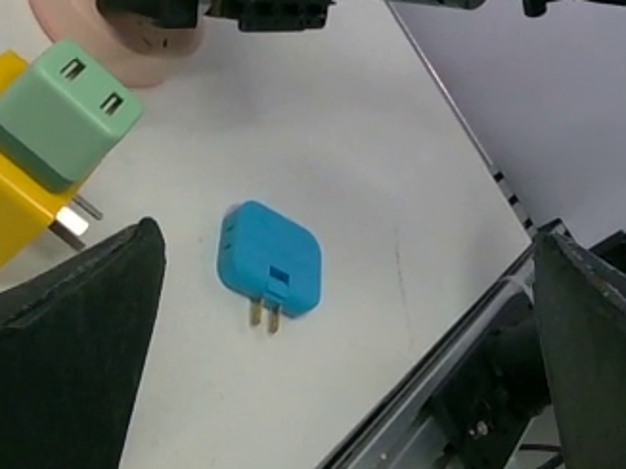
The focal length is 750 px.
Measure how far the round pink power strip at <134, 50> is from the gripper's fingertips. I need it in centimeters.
30.4 centimeters
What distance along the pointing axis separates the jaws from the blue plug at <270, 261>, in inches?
5.6 inches
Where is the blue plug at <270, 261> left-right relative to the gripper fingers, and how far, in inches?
left 2.2 inches
